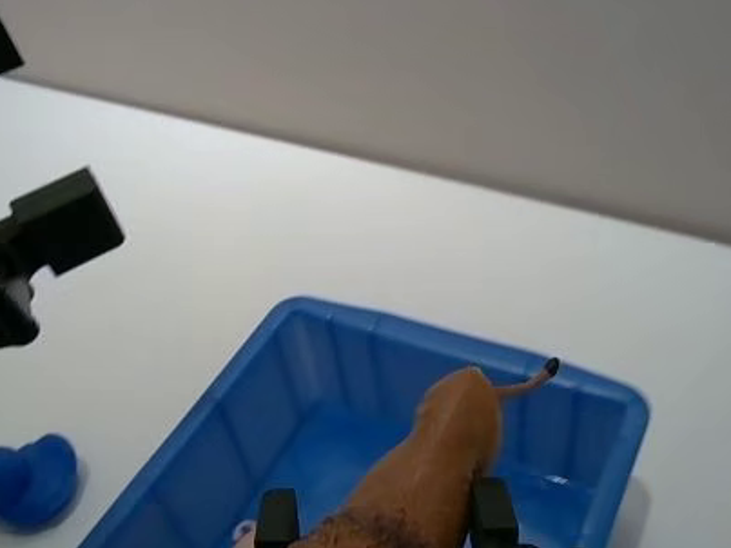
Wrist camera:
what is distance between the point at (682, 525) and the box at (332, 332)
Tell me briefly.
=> Best guess: 7 in.
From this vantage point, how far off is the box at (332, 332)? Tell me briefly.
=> Maybe 14 in.
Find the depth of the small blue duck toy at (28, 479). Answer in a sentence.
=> Its depth is about 14 in.
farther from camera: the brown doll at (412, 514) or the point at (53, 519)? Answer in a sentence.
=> The farther one is the point at (53, 519).
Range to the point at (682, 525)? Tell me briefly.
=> Maybe 13 in.
